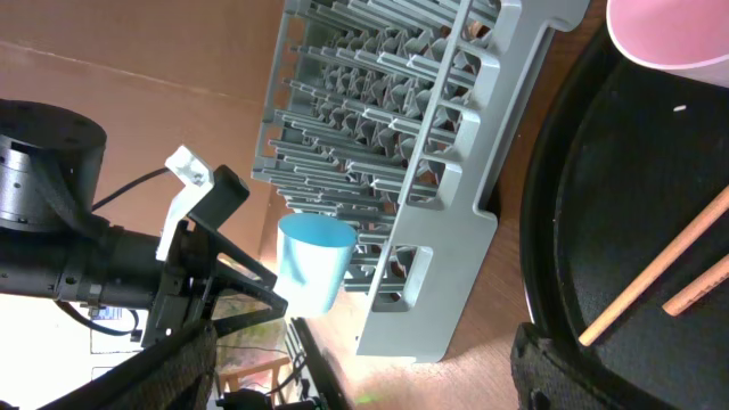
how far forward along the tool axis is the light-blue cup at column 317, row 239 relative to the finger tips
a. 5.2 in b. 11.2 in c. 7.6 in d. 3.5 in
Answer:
c
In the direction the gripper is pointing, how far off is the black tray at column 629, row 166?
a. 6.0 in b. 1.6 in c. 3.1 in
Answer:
a
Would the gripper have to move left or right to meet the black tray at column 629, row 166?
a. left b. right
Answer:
b
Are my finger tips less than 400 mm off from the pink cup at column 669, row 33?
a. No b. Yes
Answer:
b
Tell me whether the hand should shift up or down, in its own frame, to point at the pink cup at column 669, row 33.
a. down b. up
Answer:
b
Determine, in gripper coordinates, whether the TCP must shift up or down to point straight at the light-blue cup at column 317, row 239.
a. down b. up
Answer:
a
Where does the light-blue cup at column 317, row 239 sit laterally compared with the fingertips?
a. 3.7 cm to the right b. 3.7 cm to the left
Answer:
b
